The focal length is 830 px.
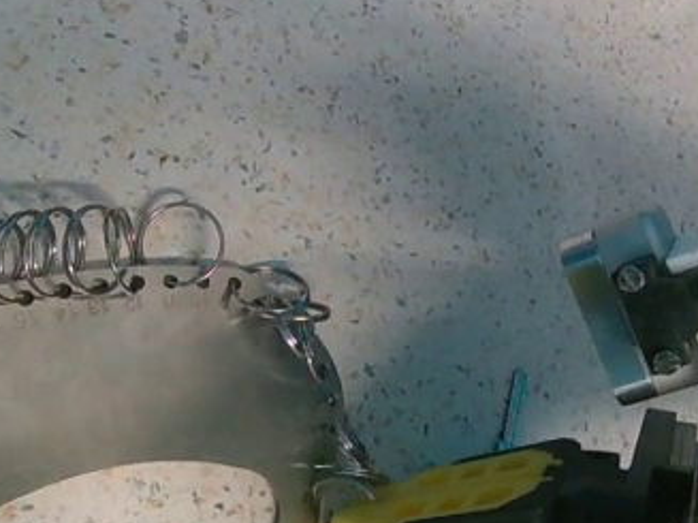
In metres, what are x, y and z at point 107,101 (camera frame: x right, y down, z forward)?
(-0.067, -0.045, 0.232)

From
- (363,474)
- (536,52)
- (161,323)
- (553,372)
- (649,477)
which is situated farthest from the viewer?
(536,52)

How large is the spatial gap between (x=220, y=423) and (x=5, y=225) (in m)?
0.078

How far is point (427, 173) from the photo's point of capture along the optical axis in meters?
0.296

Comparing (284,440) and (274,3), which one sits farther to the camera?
(274,3)

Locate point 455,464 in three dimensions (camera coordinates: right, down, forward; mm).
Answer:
(31, 58, 244)

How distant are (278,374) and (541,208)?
0.137m

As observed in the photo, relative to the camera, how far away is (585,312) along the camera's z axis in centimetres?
18.0

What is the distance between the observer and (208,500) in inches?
9.05

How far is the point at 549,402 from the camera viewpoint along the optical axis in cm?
31.2

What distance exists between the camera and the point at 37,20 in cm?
22.4

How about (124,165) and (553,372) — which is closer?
(124,165)

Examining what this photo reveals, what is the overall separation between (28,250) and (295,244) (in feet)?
0.261

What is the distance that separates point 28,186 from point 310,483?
0.377ft

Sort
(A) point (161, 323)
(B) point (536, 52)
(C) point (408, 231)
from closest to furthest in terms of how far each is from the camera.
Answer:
(A) point (161, 323) < (C) point (408, 231) < (B) point (536, 52)

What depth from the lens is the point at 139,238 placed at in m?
0.231

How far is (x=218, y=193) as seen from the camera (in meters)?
0.247

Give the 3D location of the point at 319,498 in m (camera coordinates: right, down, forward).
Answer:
(-0.008, 0.069, 0.247)

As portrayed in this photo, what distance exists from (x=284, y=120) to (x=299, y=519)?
12.1 cm

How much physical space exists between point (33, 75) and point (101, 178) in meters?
0.032

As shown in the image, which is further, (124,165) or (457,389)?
(457,389)

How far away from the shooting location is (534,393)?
12.14 inches

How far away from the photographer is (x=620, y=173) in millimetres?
362
